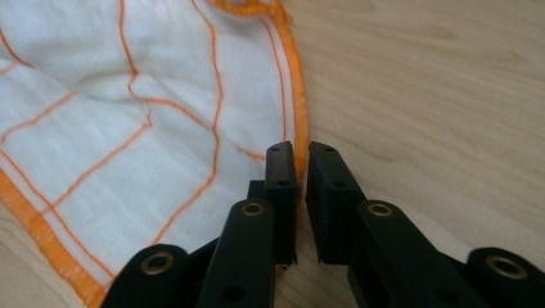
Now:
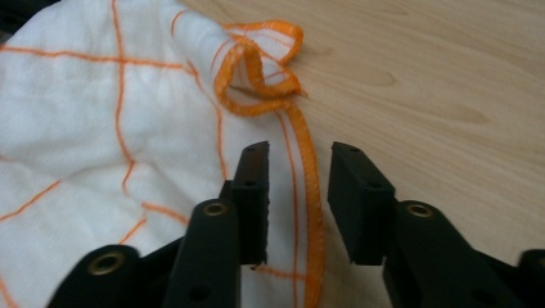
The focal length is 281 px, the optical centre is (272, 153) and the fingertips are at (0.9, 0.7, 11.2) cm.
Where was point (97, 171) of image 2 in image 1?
[103, 79]
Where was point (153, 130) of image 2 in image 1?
[154, 37]
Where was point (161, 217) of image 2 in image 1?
[164, 107]
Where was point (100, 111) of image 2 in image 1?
[105, 18]
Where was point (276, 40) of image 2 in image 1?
out of view
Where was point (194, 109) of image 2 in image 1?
[190, 26]
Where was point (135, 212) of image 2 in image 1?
[139, 117]
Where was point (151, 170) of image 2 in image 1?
[152, 79]
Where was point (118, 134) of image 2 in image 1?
[123, 40]
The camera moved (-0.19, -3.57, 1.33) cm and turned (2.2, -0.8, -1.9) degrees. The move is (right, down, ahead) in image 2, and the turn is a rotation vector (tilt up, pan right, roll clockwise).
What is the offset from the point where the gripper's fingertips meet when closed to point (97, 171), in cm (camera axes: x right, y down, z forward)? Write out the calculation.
Same point in image 1: (103, 79)
Lens distortion: small
Corrected for the turn = (103, 79) rotated by (-2.2, 0.8, 1.9) degrees = (112, 86)
Parallax in y = 86 - 171 = -85 px
Pixels from centre = 86 - 153 = -67 px
Depth = (focal length · move down - pixels from centre · move ahead) / parallax = (281 · (-3.57) - (-67) · 1.33) / (-85) = (-1003.17 - (-89.11)) / (-85) = -914.06 / (-85) = 10.8 cm
Right of the camera = (x - centre x) · depth / focal length = (97 - 272) · 10.8 / 281 = -6.7 cm
Down from the camera = (y - centre y) · depth / focal length = (171 - 153) · 10.8 / 281 = 0.7 cm
From the fingertips = (right, down, depth) - fingertips = (-6.7, 0.7, 10.8) - (0.9, 0.7, 11.2) = (-7.6, 0.0, -0.4) cm
Between the fingers? no
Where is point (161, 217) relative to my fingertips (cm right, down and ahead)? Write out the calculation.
Same point in image 1: (164, 107)
Lens distortion: small
Corrected for the turn = (164, 107) rotated by (-2.2, 0.8, 1.9) degrees = (170, 115)
Parallax in y = 115 - 217 = -102 px
Pixels from centre = 115 - 153 = -38 px
Depth = (focal length · move down - pixels from centre · move ahead) / parallax = (281 · (-3.57) - (-38) · 1.33) / (-102) = (-1003.17 - (-50.54)) / (-102) = -952.63 / (-102) = 9.3 cm
Right of the camera = (x - centre x) · depth / focal length = (161 - 272) · 9.3 / 281 = -3.7 cm
Down from the camera = (y - centre y) · depth / focal length = (217 - 153) · 9.3 / 281 = 2.1 cm
From the fingertips = (right, down, depth) - fingertips = (-3.7, 2.1, 9.3) - (0.9, 0.7, 11.2) = (-4.6, 1.4, -1.9) cm
Between the fingers? maybe
